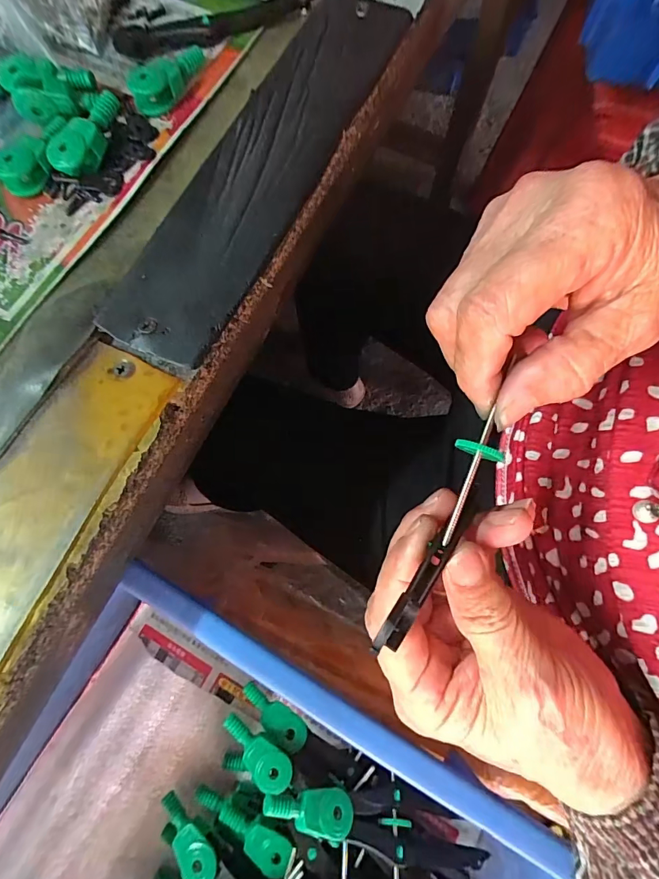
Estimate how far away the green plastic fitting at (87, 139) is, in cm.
20.5
